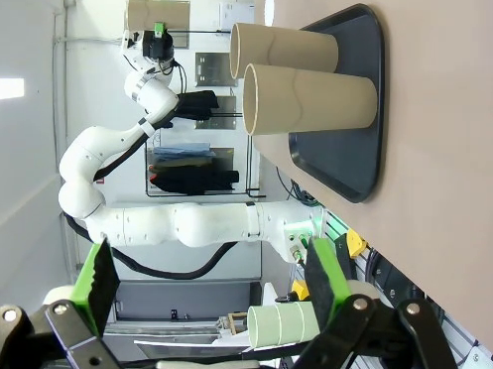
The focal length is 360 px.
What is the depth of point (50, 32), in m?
3.665
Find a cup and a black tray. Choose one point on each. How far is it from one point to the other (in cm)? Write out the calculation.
Cup: pixel (256, 45), depth ≈ 48.8 cm
Black tray: pixel (342, 159), depth ≈ 50.8 cm
Gap in the image plane ≈ 20.8 cm
Depth gap = 50.8 − 48.8 = 2.0 cm
Distance = √(gap in the image plane² + depth gap²) = √(20.8² + 2.0²) = 20.9 cm
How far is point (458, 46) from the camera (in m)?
0.257
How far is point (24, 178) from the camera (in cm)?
307.4
